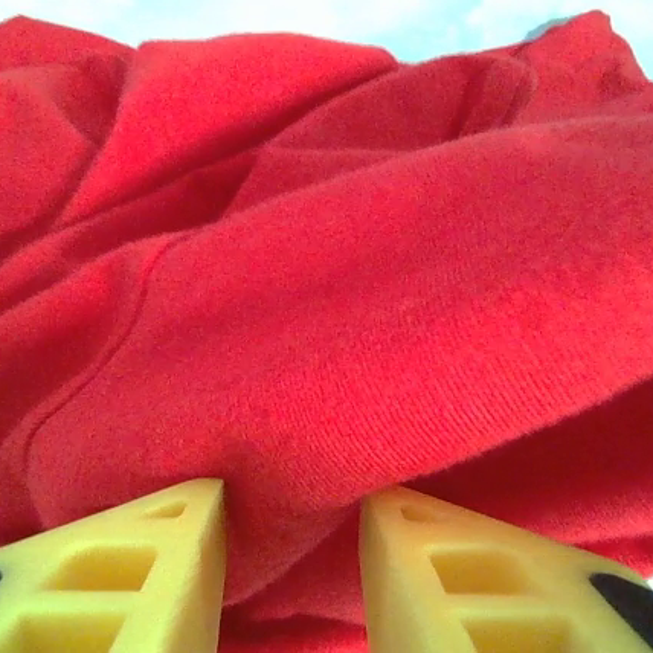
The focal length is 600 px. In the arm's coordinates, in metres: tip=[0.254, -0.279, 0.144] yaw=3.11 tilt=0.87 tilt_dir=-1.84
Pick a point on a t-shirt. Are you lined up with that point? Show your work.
T-shirt: pixel (347, 304)
Where the gripper would land, going straight down: (295, 510)
Error right in the image ≈ 0.003 m
Error up in the image ≈ 0.029 m
Image right, in the arm's axes = (cos(yaw), sin(yaw)) = (cos(3.11), sin(3.11)) = (-1.000, 0.032)
Image up, in the arm's axes = (-sin(yaw), cos(yaw)) = (-0.032, -1.000)
Move = error right * image right + error up * image up = 0.003 * (-1.000, 0.032) + 0.029 * (-0.032, -1.000) = (-0.004, -0.029) m
Goal = tip + move = (0.254, -0.279) + (-0.004, -0.029) = (0.250, -0.308) m
Distance to move = sqrt((-0.004)^2 + (-0.029)^2) = 0.029 m
Lined up (within 0.02 m)? 0.029 >= 0.02, so no
